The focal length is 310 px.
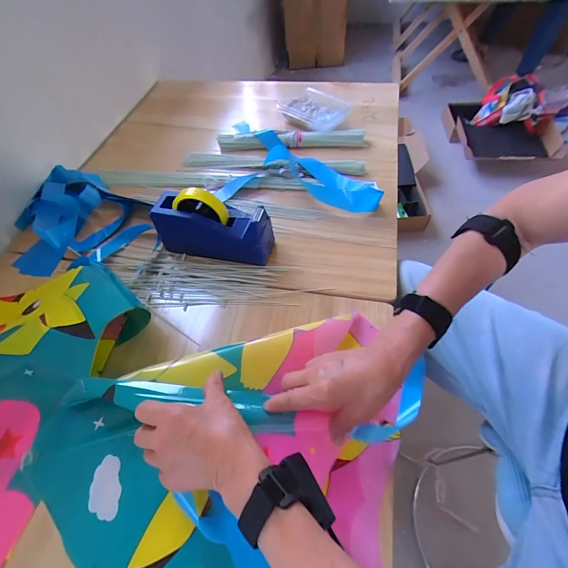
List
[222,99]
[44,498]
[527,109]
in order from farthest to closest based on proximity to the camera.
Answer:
[527,109]
[222,99]
[44,498]

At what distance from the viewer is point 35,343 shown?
1.435ft

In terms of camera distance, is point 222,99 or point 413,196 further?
point 413,196

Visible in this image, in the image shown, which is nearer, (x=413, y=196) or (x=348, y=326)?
(x=348, y=326)

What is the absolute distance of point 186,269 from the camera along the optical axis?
0.578 meters

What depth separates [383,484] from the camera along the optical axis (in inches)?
14.71

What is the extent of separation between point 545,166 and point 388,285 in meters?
1.288

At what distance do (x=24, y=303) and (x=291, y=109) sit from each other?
72.2 cm

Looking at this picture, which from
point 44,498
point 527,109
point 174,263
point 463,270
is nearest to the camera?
point 463,270

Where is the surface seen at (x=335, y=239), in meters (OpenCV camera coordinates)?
(0.098, -0.086, 0.604)

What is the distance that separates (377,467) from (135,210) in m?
0.633

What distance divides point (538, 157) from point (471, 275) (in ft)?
4.499

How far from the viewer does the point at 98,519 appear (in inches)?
14.51

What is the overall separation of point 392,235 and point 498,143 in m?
1.129

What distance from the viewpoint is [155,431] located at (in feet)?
1.064

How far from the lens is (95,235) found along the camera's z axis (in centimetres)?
71.5

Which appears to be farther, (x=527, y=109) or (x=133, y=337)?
(x=527, y=109)

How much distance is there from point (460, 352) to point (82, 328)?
54.8 cm

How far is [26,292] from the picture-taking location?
57.9cm

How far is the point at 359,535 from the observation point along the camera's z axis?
1.124ft

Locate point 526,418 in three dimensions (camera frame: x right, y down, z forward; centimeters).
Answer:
(31.9, 17.7, 41.4)

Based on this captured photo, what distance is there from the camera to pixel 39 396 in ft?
1.474

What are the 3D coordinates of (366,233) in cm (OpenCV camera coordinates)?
(15.8, -9.7, 60.8)
